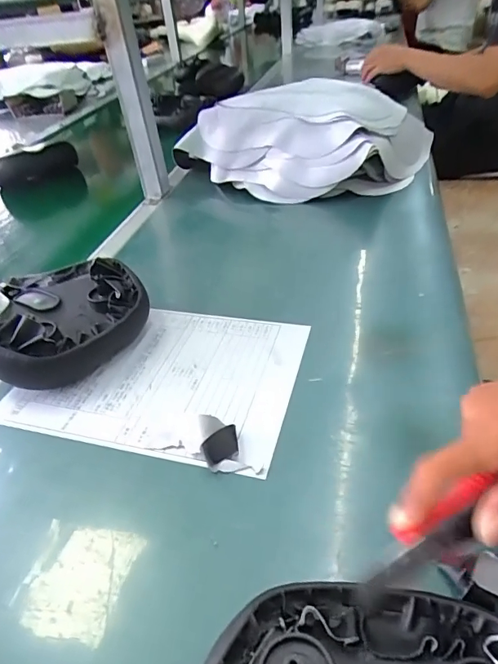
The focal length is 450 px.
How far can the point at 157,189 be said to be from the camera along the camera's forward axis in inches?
34.21

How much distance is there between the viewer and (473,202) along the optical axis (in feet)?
3.710

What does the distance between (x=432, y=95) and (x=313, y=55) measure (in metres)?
0.627

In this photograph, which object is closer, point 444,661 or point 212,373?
point 444,661

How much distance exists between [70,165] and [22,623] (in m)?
1.000

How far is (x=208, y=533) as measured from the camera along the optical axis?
1.141 feet

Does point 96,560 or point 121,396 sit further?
point 121,396

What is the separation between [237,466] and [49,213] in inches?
38.07

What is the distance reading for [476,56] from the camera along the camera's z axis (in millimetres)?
1218

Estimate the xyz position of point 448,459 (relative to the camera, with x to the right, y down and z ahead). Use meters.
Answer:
(0.107, 0.068, 0.243)

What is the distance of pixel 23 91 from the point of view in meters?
1.663

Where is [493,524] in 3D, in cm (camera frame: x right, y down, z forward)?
(13.0, 10.2, 24.1)

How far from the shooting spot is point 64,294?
556 mm

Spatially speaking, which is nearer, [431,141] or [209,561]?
[209,561]

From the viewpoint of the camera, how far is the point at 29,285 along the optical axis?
1.924 feet

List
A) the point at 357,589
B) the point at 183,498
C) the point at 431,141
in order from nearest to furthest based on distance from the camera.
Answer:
the point at 357,589
the point at 183,498
the point at 431,141

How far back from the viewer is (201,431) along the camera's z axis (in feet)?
1.286

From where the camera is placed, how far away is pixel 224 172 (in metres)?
0.873

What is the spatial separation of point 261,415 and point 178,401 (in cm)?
8.7

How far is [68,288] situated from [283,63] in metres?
1.753

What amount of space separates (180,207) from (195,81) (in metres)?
0.982

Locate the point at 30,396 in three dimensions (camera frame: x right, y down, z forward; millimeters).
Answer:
(-229, 68, 476)

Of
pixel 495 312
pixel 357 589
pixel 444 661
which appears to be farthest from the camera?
pixel 495 312
